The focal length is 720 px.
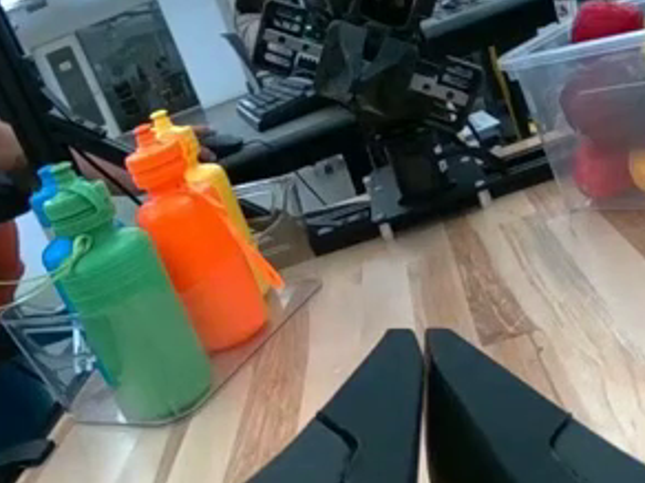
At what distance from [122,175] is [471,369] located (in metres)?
0.723

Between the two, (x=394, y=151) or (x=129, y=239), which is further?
(x=394, y=151)

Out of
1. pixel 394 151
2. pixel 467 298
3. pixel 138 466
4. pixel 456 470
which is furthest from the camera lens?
pixel 394 151

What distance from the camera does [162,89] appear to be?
5489 millimetres

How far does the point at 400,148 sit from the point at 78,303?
0.369 meters

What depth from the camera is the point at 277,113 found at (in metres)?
1.314

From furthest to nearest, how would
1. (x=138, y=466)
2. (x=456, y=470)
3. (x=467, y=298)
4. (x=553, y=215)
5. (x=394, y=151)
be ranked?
(x=394, y=151), (x=553, y=215), (x=467, y=298), (x=138, y=466), (x=456, y=470)

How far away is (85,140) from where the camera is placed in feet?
2.480

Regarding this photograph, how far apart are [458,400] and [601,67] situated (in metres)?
0.516

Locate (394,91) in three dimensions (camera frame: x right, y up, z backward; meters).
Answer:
(0.058, 0.120, -0.570)

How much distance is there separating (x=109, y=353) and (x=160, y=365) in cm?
3.7

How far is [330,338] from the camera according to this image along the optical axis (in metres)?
0.585

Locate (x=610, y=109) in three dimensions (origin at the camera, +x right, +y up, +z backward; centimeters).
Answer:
(22.6, 10.4, -55.2)

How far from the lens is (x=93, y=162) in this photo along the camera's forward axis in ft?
2.517

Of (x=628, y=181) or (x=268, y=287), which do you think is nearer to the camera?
(x=628, y=181)

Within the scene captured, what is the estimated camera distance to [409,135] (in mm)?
740

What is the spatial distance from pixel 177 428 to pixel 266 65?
0.297 m

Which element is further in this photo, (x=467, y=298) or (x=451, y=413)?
(x=467, y=298)

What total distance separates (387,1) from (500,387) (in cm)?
54.9

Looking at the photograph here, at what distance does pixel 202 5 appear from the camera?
5440mm

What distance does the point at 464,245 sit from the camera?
66.0cm

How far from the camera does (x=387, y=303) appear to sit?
23.96 inches

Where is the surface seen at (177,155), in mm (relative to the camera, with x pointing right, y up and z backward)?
(-119, 71, -601)
